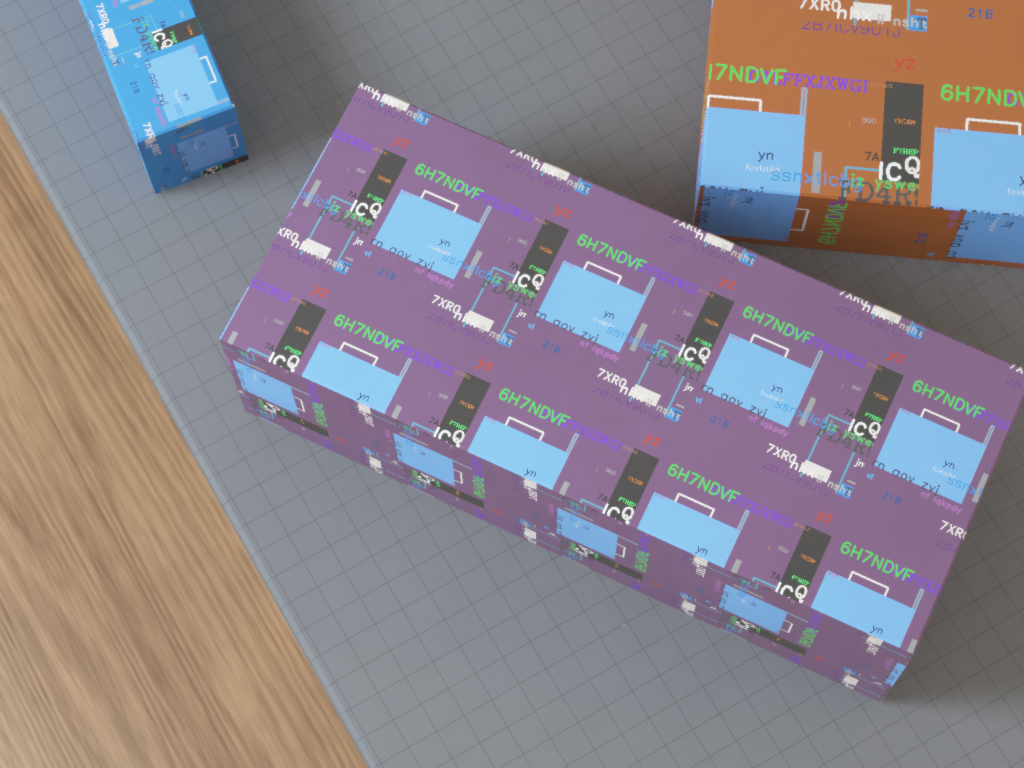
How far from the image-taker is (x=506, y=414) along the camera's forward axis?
782mm

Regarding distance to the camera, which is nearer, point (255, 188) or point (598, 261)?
point (598, 261)

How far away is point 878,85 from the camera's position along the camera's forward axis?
853 millimetres

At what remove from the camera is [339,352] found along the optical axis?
0.790 meters

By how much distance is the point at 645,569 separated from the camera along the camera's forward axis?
0.810 m

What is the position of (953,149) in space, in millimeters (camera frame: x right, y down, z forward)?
(159, -84, 844)

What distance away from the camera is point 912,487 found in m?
0.773

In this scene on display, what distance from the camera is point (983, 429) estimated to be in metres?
0.779

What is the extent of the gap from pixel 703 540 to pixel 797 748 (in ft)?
0.333

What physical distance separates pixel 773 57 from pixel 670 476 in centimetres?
17.6

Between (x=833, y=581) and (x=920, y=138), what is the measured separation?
0.179 metres

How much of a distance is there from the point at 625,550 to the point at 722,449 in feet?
0.170

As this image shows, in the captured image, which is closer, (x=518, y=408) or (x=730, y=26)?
(x=518, y=408)

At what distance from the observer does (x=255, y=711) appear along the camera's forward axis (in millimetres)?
1537

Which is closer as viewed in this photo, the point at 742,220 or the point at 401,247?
the point at 401,247

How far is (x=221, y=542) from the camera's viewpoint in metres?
1.575

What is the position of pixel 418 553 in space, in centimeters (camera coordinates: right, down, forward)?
(-3.4, 6.1, 84.7)

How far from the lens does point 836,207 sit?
2.775ft

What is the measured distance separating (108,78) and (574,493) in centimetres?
27.2

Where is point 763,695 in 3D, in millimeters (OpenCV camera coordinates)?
(89, 110, 829)

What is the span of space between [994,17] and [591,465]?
0.237 meters
